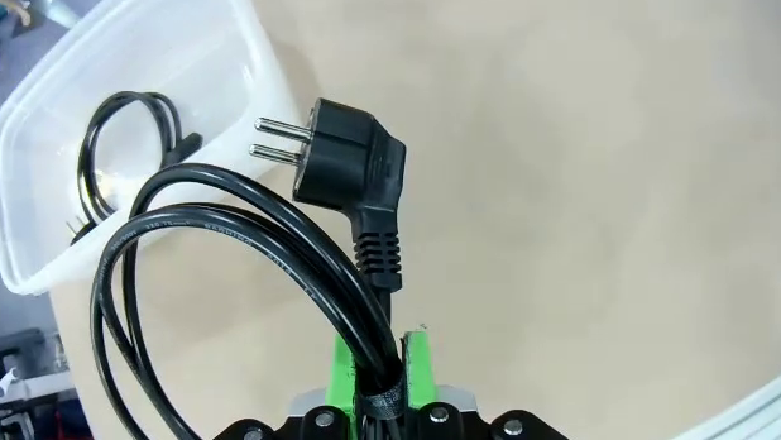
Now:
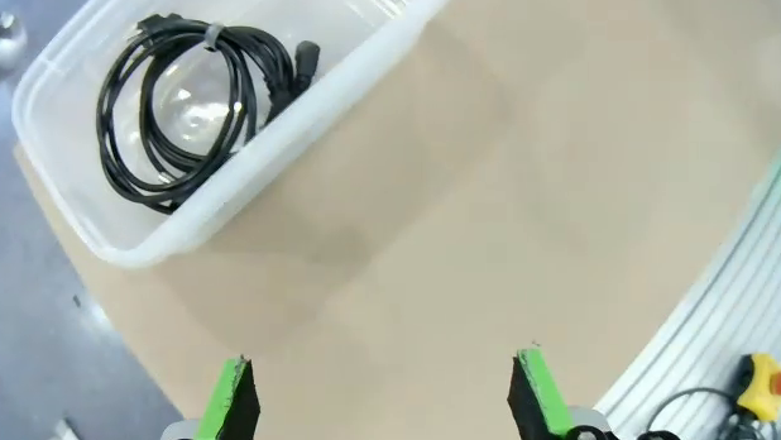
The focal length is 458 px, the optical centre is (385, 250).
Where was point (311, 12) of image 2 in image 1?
[227, 89]
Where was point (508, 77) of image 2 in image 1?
hidden
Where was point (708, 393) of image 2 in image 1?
out of view
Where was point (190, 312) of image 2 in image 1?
[89, 316]
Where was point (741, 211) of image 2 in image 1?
out of view
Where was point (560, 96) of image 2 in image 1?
[435, 251]
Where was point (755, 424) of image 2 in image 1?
out of view
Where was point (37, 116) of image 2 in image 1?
[7, 146]
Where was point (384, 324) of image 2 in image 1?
[197, 392]
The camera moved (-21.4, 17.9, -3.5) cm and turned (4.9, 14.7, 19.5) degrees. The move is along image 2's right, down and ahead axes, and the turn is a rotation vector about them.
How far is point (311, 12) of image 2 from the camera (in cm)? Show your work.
Match in image 1: (227, 89)
Lens distortion: too large to triangulate
Depth by eye ≈ 38.9 cm
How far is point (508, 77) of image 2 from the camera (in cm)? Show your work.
Match in image 1: hidden, so can't triangulate
Depth by eye ≈ 39.6 cm
